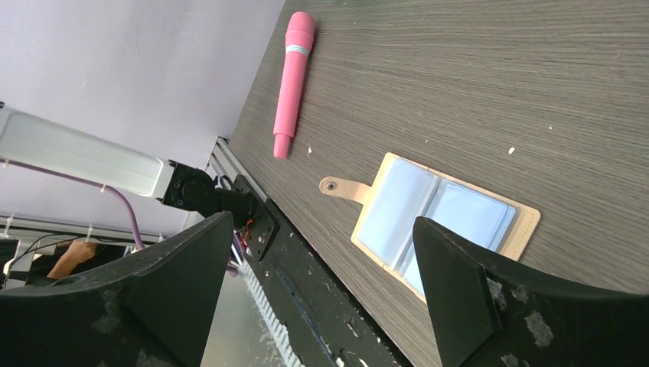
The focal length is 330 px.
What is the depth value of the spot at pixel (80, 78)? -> 61.0 cm
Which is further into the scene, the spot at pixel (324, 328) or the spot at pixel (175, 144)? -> The spot at pixel (175, 144)
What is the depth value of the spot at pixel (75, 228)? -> 69.7 cm
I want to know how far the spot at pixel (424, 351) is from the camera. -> 26.8 cm
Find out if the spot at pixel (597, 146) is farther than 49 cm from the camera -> No
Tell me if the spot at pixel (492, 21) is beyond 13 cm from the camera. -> Yes
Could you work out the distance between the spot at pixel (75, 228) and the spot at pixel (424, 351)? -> 75.1 cm
